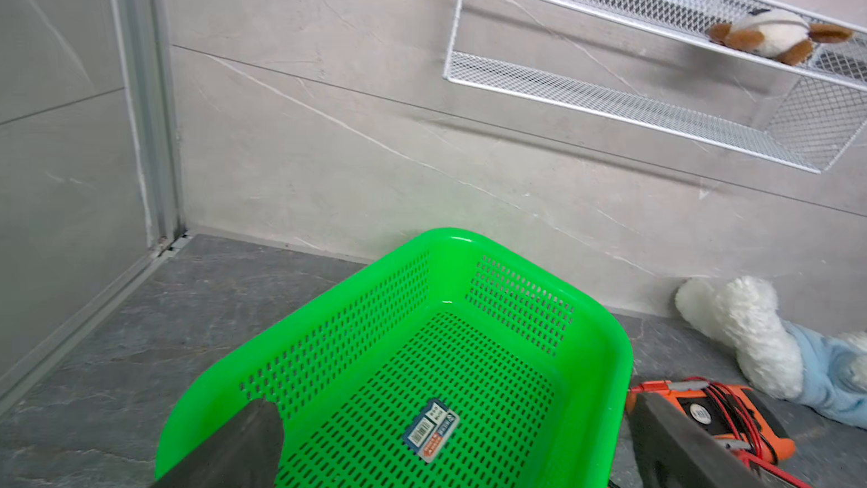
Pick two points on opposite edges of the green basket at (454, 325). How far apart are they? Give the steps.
Real size ≈ 34.3 cm
Opposite edges: (186, 392), (624, 394)
Size in the image = √((624 − 186)² + (394 − 392)²) = 438 px
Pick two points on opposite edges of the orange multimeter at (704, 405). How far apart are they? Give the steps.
Real size ≈ 16.4 cm
Opposite edges: (643, 383), (788, 436)
Size in the image = √((788 − 643)² + (436 − 383)²) = 154 px
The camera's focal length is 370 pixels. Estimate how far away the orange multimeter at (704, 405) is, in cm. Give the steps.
Distance = focal length × real size ÷ size in the image = 370 × 16.4 ÷ 154 = 39.4 cm
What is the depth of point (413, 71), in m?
0.470
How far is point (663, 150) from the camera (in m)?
0.517
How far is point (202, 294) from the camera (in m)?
0.442
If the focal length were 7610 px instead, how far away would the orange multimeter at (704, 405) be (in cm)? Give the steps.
Distance = focal length × real size ÷ size in the image = 7610 × 16.4 ÷ 154 = 810.4 cm
